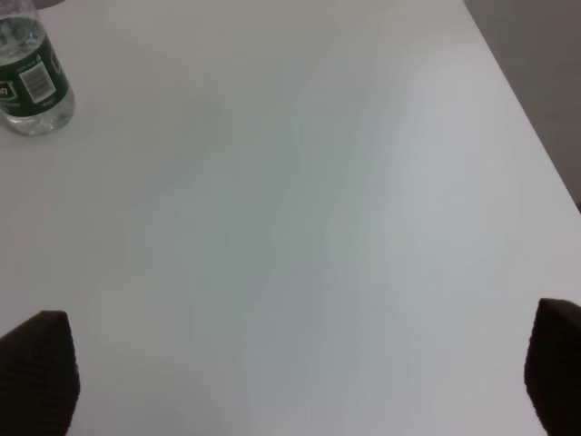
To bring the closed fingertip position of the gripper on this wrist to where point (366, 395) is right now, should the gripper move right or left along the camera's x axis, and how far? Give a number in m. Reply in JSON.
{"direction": "right", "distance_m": 0.044}

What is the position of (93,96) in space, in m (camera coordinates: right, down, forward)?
(-0.185, -0.118, 0.524)

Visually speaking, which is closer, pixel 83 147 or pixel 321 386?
pixel 321 386

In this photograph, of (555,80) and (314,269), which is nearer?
(314,269)

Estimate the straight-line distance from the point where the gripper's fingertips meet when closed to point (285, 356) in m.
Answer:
0.251

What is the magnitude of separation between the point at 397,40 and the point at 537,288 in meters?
0.308

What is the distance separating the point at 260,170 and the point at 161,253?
0.368 ft

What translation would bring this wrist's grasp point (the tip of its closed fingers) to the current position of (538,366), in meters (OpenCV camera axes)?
(0.049, 0.000, -0.002)

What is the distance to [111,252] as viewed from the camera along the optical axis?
1.367 ft

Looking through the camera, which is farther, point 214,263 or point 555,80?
point 555,80

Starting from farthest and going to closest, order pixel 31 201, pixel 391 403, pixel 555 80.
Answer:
pixel 555 80 → pixel 31 201 → pixel 391 403

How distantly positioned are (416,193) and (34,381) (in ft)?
1.253

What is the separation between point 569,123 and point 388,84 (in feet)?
1.888

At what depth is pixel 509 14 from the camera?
2.501 feet

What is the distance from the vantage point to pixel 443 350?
0.364 metres

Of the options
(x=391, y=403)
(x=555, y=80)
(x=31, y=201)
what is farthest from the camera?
(x=555, y=80)

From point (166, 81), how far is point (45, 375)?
1.538 feet

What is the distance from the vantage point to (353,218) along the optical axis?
43.3 cm

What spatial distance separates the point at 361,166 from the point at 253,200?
98mm

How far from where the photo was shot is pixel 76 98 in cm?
52.3

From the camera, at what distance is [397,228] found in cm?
42.7

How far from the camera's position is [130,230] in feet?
1.408

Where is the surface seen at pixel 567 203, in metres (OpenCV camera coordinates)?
(0.222, -0.014, 0.439)

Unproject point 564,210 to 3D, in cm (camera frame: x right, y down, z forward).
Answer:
(21.7, -0.9, 43.5)

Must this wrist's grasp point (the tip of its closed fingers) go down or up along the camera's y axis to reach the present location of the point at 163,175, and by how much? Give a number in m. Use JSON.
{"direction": "up", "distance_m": 0.069}

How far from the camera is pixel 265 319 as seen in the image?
1.249ft

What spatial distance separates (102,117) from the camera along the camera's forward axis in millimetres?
506
